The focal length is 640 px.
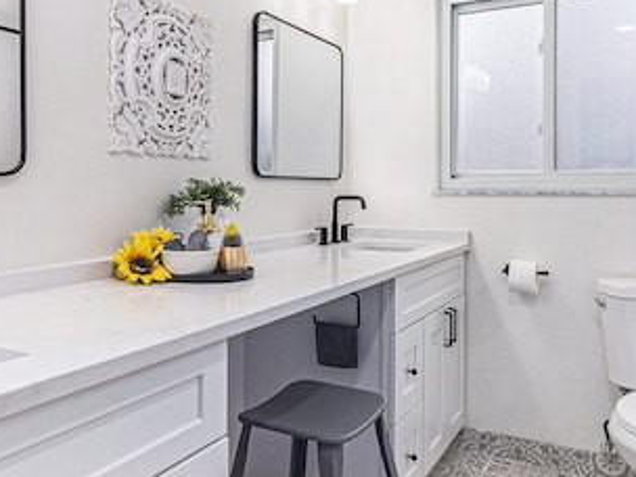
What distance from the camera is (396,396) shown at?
6.56 ft

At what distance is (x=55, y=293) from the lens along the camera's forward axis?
56.9 inches

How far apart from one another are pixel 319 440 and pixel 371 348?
61 centimetres

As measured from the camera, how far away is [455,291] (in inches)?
106

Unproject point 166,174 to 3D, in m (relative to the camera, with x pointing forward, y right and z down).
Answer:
(1.92, -0.47, -0.20)

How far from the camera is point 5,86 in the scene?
1393 millimetres

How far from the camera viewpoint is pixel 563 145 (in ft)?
9.05

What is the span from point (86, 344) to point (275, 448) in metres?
1.31

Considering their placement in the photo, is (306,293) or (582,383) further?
(582,383)

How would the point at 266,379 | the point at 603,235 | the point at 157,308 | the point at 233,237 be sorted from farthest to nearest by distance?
the point at 603,235 → the point at 266,379 → the point at 233,237 → the point at 157,308

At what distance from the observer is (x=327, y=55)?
2.85 metres

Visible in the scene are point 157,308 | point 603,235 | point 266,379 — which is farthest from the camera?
point 603,235

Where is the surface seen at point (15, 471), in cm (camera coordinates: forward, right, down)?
(78, -38, 29)

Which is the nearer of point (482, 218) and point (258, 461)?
point (258, 461)

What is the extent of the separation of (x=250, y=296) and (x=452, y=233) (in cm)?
159

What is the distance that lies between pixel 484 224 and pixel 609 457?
3.35ft

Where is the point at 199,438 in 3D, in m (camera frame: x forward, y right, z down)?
(1.13, -0.21, 0.35)

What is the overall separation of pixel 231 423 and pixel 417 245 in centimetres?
114

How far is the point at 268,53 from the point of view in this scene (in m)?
2.39

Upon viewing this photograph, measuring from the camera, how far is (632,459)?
201cm

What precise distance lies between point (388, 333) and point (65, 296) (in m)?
0.97

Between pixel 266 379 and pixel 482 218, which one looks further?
pixel 482 218

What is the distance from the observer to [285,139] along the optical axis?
2.53 meters
